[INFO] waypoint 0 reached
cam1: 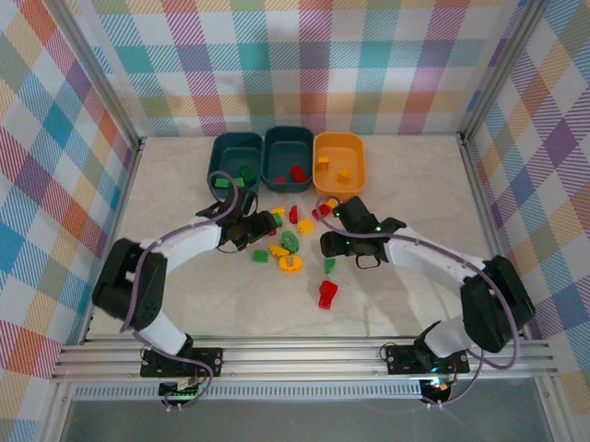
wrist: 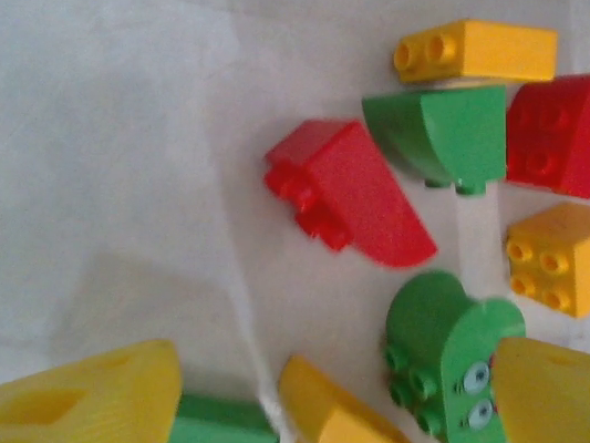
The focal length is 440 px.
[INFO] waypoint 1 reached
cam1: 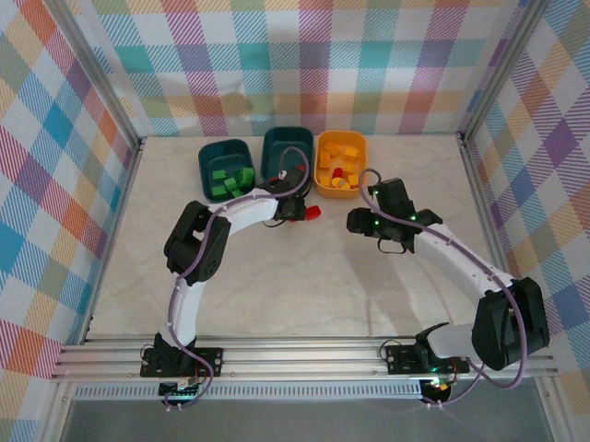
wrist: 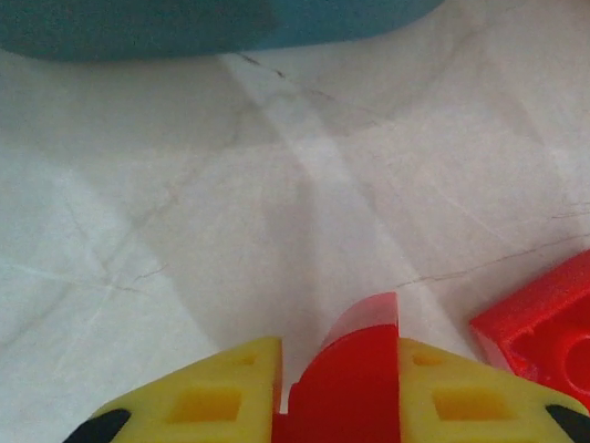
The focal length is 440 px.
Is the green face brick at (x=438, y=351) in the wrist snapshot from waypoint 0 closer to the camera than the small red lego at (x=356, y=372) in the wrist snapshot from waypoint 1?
No

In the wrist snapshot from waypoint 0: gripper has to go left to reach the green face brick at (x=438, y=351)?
No

